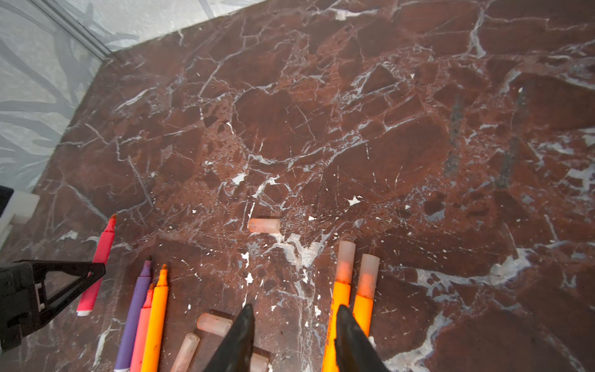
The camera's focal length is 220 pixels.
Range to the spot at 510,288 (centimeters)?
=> Roughly 17.5 centimeters.
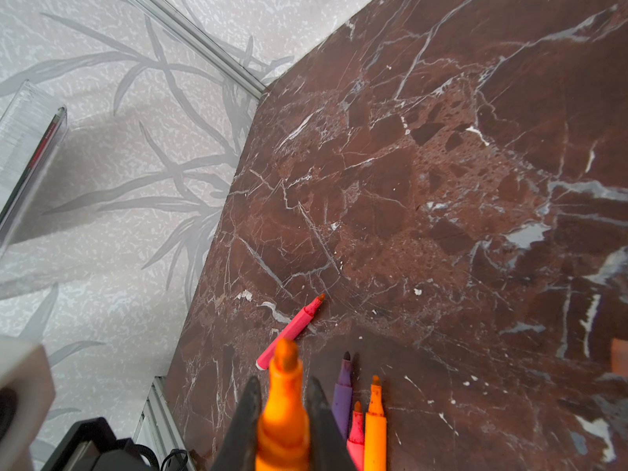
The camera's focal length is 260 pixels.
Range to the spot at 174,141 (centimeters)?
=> Roughly 58.8 centimeters.
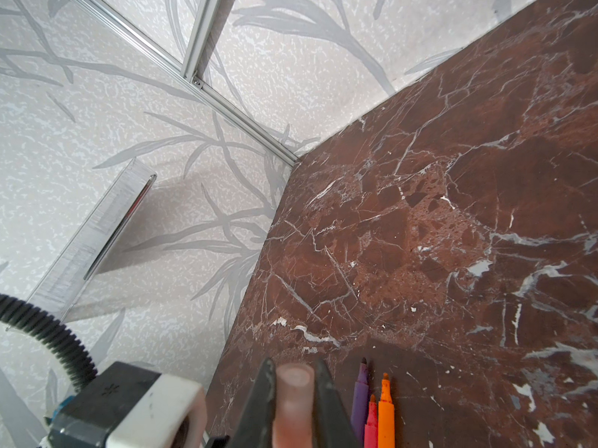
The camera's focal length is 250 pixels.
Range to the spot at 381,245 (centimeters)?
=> Roughly 37.5 centimeters.
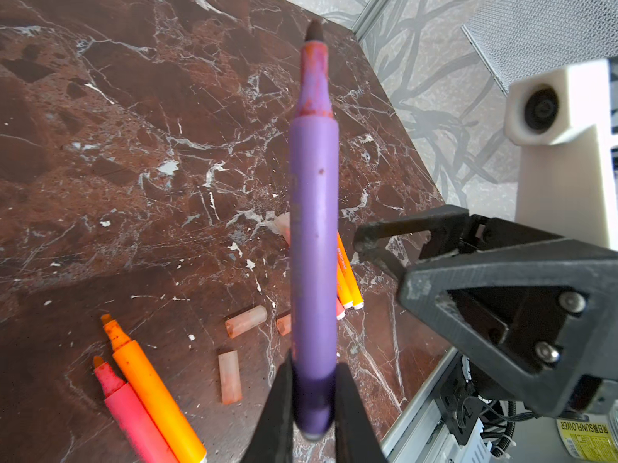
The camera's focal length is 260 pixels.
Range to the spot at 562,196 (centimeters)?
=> Roughly 12.4 centimeters.
